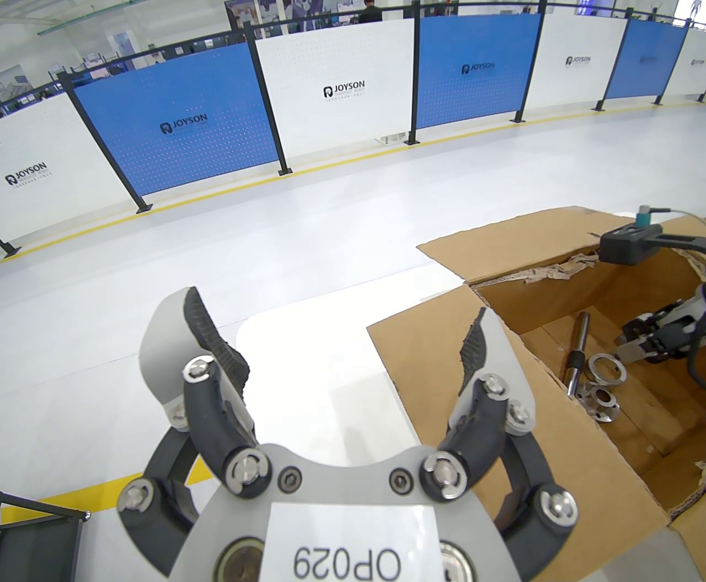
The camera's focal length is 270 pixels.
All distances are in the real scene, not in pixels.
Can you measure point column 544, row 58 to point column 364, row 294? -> About 3.94 meters.
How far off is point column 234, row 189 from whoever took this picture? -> About 2.48 meters.
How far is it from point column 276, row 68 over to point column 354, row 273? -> About 1.97 meters.
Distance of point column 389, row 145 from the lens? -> About 2.85 meters.
